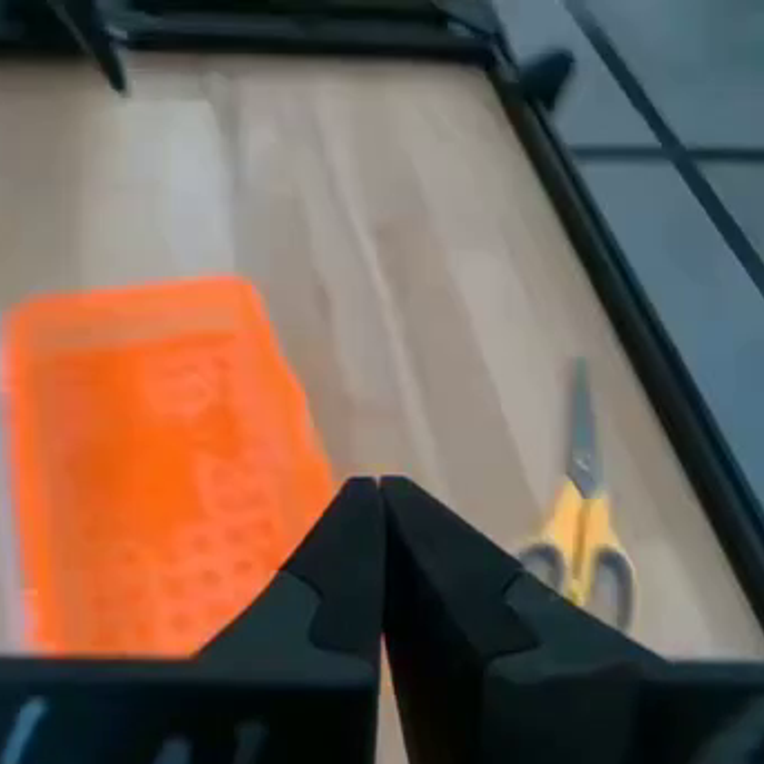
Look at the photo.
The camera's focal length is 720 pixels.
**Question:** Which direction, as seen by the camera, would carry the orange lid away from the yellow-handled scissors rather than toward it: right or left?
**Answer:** left

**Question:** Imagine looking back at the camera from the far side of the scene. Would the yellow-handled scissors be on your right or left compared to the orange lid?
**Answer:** left

